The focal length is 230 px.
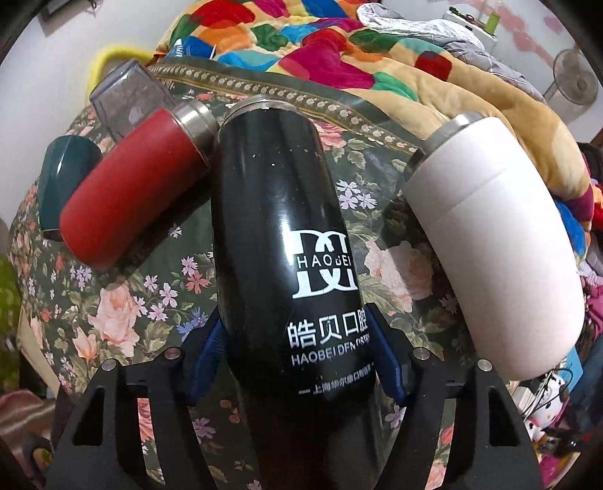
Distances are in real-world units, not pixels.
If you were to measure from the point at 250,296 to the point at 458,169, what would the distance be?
3.96 inches

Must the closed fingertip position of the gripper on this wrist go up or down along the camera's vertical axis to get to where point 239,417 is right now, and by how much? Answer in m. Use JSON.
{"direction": "down", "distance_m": 0.066}

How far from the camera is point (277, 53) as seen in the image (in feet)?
1.260

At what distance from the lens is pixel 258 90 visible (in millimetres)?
310

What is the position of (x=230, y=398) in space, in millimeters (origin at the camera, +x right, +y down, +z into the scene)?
(-39, 90, 116)

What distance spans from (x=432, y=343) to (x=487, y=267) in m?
0.066

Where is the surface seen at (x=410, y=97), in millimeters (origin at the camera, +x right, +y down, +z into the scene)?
(208, -272, 314)

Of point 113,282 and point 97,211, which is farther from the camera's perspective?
point 113,282

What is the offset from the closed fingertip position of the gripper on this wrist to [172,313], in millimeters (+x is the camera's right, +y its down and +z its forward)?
(-80, 5, 3)

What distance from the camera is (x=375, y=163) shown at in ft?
0.509

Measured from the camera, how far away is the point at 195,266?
5.51 inches

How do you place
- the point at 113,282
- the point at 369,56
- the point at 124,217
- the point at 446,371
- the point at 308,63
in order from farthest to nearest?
the point at 369,56 → the point at 308,63 → the point at 113,282 → the point at 124,217 → the point at 446,371

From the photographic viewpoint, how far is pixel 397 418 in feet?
0.355

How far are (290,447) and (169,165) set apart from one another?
148mm

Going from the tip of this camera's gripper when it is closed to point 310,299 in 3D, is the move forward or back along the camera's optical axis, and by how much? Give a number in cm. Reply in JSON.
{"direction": "back", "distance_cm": 5.3}

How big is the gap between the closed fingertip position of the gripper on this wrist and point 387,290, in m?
0.057

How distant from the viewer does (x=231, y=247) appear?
0.086 m

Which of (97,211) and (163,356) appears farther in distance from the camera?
(97,211)

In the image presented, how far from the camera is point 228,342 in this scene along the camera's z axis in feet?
0.274

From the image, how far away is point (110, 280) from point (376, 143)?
237mm

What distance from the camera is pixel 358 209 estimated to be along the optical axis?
0.147m

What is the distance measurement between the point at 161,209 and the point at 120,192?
1.26 inches

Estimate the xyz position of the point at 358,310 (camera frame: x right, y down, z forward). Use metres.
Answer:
(0.025, 0.024, 0.086)

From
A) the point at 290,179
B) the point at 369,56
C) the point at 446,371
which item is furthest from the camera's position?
the point at 369,56

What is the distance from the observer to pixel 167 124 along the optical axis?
10.7 cm

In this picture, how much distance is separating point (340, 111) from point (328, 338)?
0.302 meters

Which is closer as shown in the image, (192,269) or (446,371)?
(446,371)
